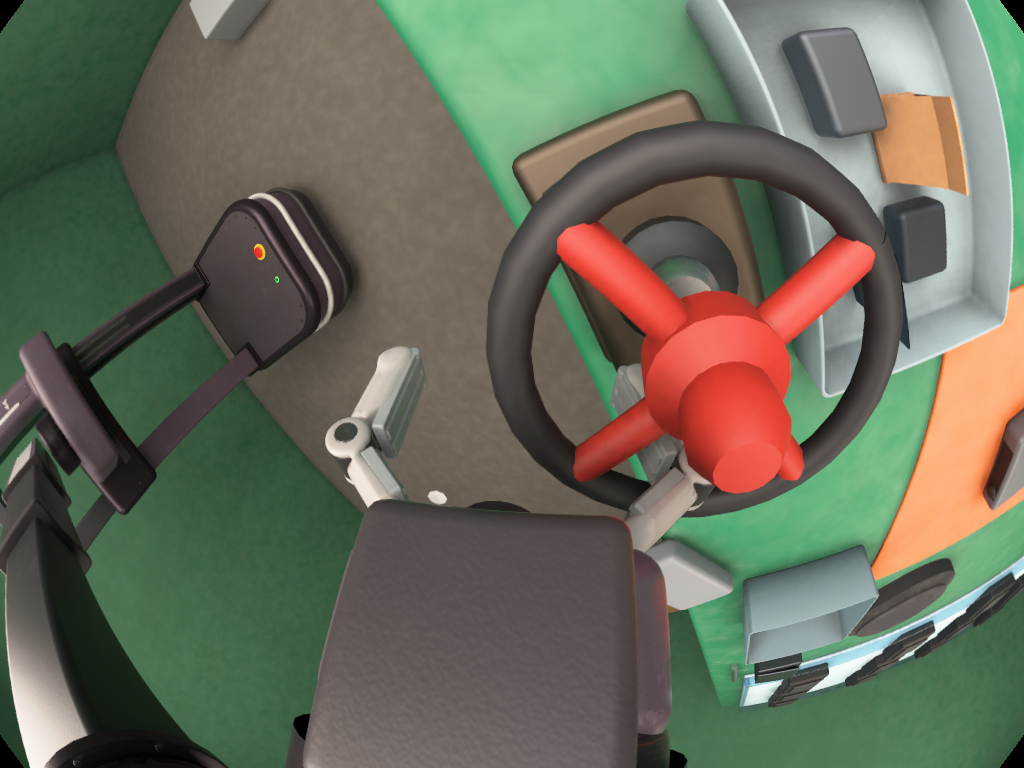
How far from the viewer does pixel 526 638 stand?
29 millimetres

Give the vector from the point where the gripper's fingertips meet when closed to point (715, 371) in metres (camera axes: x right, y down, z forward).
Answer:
(0.030, 0.002, -0.063)

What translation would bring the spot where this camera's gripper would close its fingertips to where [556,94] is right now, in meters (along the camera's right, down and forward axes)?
(0.017, -0.140, 0.027)

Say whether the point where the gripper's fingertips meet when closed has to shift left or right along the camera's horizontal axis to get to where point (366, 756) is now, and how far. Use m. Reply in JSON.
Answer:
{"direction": "left", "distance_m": 0.018}

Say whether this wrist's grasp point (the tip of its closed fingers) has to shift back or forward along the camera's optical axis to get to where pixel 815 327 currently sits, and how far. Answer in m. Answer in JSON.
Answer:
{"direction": "forward", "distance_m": 0.024}

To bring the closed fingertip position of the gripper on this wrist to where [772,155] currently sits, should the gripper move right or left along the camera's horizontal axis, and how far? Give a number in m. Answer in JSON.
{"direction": "right", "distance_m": 0.037}

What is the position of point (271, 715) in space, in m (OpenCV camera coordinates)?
(-1.181, 1.628, 1.038)

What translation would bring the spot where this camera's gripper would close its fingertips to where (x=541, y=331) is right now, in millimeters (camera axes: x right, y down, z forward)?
(83, -152, 989)

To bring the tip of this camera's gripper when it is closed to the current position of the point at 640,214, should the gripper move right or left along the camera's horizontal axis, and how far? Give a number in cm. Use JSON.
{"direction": "right", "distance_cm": 3.8}

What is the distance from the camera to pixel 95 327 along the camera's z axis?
0.90m

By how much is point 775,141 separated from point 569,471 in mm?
85

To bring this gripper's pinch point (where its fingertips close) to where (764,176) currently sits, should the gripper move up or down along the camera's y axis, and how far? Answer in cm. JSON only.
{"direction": "up", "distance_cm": 3.0}

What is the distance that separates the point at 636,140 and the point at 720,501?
0.09 m

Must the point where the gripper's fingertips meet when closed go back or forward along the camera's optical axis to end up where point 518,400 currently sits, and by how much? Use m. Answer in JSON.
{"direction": "back", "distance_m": 0.038}

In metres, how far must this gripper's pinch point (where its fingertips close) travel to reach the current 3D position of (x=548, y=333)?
1.00

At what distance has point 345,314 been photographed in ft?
4.04

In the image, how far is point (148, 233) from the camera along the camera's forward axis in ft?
3.84

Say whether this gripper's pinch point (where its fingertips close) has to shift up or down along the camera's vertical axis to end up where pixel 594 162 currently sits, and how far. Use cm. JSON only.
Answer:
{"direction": "up", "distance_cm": 3.1}

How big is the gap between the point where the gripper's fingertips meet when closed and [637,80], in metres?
0.15

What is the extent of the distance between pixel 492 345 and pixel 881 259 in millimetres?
82
